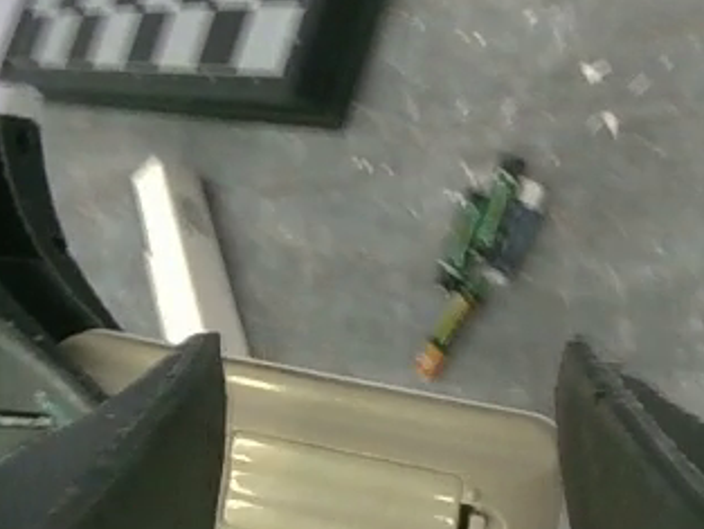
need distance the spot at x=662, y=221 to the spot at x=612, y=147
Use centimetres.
3.9
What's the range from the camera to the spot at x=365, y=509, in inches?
8.7
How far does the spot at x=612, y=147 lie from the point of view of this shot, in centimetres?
36.6
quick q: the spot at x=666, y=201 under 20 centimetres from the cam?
No.
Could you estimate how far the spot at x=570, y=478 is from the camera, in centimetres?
13.8
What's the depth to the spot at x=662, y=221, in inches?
13.5
